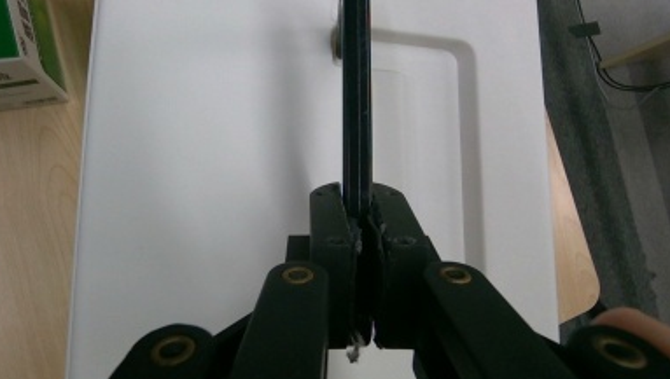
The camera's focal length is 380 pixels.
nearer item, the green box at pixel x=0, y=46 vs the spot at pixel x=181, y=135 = the spot at pixel x=181, y=135
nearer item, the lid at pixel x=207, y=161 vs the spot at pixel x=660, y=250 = the lid at pixel x=207, y=161
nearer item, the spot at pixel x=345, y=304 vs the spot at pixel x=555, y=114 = the spot at pixel x=345, y=304
